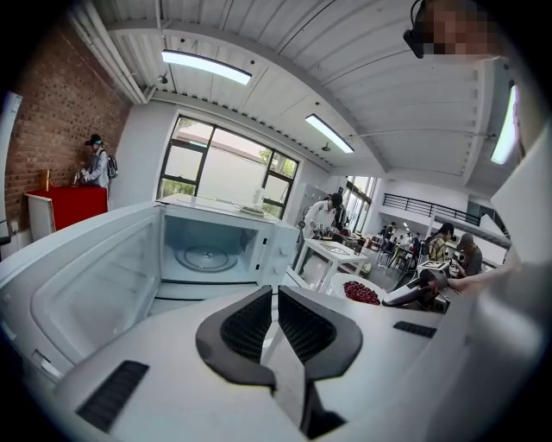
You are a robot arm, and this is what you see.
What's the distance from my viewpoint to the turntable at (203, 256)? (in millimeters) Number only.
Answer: 482
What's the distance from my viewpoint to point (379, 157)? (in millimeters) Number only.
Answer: 2338
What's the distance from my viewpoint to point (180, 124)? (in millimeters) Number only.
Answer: 2325
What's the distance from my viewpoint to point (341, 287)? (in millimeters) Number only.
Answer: 247
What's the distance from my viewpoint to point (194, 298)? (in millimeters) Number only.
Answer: 333
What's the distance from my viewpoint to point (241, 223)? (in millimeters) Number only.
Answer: 395
